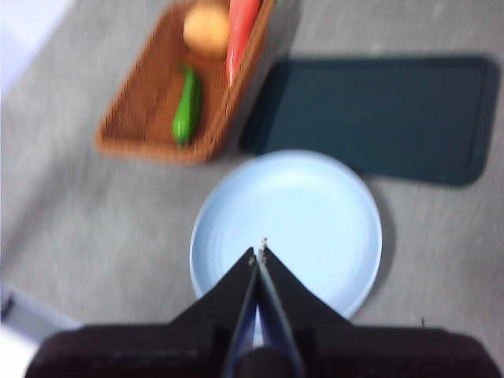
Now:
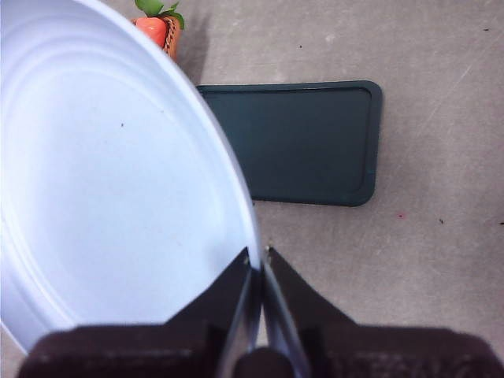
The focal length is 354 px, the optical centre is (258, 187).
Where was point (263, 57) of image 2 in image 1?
[360, 29]
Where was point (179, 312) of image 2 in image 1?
on the gripper
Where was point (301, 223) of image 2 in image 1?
[389, 200]
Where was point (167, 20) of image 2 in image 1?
out of view
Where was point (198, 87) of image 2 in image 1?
[287, 58]
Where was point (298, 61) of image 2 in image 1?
[399, 32]
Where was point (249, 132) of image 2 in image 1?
[338, 104]
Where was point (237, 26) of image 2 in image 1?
out of view
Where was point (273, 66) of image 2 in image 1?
[370, 38]
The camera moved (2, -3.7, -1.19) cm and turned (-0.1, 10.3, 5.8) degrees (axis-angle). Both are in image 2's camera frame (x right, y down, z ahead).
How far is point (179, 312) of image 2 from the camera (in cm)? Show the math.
Same point in image 1: it moves with the camera, so can't triangulate
Depth ≈ 8.4 cm
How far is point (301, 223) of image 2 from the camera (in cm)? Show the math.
Same point in image 1: (389, 200)
Lens distortion: small
Corrected for the turn = (389, 200) rotated by (0.1, -10.3, -5.8) degrees = (321, 189)
Disparity in y = 189 - 223 = -34 px
Pixels from centre = 189 - 187 = 2 px
Depth = (focal length * move down - pixels from centre * move ahead) / disparity = (354 * (-3.7) - 2 * (-1.19)) / (-34) = (-1309.8 - (-2.38)) / (-34) = -1307.42 / (-34) = 38.5 cm
